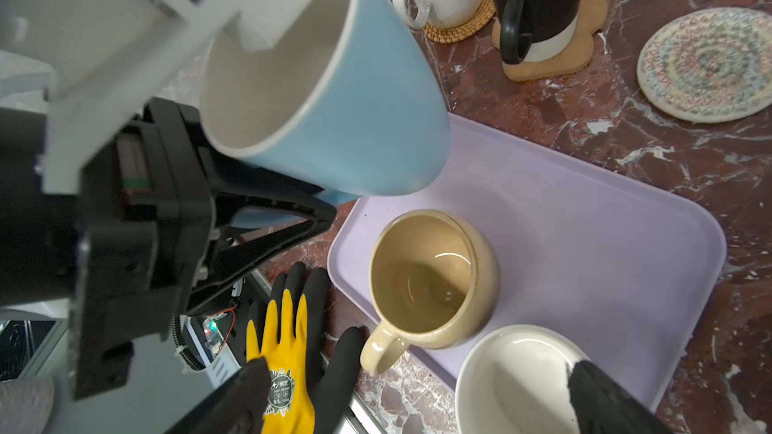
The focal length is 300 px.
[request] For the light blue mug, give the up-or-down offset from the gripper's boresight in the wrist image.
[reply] up: 6.8 centimetres
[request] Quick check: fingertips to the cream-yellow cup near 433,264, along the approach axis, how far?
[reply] 17.1 centimetres
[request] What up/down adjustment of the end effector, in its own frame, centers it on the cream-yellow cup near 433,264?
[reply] down: 9.4 centimetres
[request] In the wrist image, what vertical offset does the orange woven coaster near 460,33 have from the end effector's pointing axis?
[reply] up: 9.1 centimetres
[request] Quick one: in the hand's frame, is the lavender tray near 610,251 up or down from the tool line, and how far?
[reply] down: 6.2 centimetres
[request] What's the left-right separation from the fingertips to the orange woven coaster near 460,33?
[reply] right: 6.4 centimetres
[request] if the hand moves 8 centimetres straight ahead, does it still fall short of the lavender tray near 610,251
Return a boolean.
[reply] true
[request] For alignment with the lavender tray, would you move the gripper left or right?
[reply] right
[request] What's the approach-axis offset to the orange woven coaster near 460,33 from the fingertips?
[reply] 37.4 centimetres
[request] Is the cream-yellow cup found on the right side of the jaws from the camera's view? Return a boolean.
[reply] true
